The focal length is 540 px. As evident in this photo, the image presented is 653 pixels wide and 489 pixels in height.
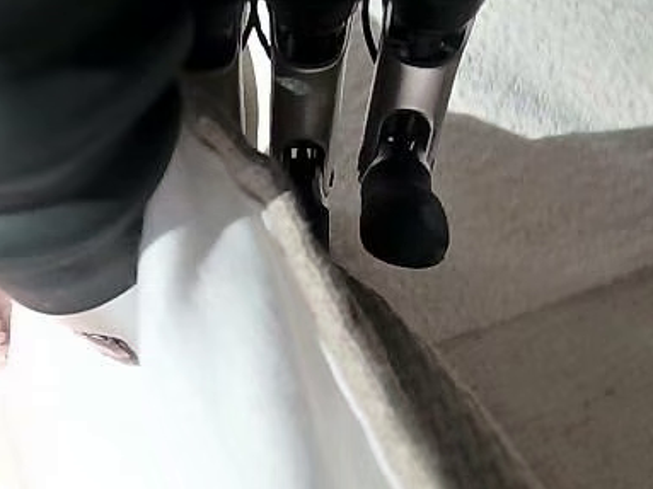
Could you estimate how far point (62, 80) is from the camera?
6.5 cm

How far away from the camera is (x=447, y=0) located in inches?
4.15

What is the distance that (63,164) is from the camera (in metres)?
0.07

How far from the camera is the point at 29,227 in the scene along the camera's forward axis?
79mm

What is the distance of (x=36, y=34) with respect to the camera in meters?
0.06

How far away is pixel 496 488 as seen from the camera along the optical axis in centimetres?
8.0

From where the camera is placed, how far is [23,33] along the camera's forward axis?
0.188ft

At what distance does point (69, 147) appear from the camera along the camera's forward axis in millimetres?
72

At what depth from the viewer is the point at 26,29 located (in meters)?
0.06
